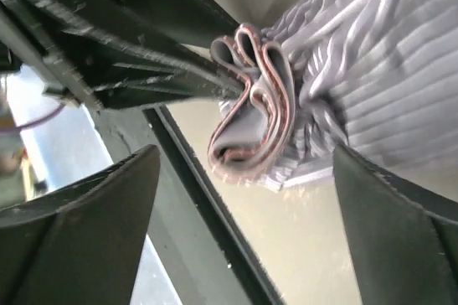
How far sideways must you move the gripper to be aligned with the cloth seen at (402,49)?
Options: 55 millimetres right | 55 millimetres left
55 millimetres right
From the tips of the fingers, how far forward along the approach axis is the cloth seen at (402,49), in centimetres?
0.7 centimetres.
